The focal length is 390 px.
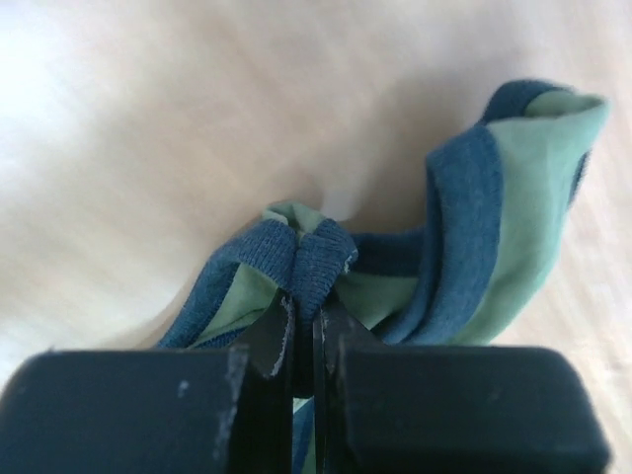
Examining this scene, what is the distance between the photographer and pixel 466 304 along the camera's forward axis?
0.124 meters

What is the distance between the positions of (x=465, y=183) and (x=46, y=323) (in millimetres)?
148

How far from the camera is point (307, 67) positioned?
12.3 cm

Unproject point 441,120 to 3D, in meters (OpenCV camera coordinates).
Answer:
(0.046, -0.043, 0.141)

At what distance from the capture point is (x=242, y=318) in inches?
5.43

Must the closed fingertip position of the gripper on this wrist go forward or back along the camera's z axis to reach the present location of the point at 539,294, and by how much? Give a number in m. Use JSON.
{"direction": "forward", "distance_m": 0.037}

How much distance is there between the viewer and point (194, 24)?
0.111 m

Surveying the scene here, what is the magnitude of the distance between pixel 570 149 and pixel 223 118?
10.6 centimetres

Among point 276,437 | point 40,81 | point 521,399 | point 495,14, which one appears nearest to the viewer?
point 521,399

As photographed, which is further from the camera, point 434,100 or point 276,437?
point 434,100

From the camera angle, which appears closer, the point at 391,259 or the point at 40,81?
the point at 40,81

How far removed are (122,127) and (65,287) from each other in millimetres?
60

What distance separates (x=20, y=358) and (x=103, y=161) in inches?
3.19

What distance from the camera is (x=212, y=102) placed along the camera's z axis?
0.121 meters

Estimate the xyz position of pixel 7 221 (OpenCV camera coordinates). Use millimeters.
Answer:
(-97, -5, 120)

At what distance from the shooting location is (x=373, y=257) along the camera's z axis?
0.140 m

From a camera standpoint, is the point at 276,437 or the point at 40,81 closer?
the point at 276,437

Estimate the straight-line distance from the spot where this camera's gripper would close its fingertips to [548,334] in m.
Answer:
0.136

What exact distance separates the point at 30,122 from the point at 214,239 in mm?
64

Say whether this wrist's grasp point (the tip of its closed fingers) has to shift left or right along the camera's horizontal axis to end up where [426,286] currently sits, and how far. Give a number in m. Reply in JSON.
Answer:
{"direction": "right", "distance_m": 0.039}

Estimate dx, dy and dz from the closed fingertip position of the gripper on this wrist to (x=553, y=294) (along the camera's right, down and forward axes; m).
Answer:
(0.120, 0.009, 0.039)

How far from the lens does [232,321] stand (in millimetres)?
138

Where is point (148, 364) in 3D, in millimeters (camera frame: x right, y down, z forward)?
(-14, 11, 33)

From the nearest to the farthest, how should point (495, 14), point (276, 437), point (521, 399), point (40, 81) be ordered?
point (521, 399), point (276, 437), point (40, 81), point (495, 14)

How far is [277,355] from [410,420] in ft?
0.160

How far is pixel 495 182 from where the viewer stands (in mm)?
112

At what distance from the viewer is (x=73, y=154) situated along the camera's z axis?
117 mm
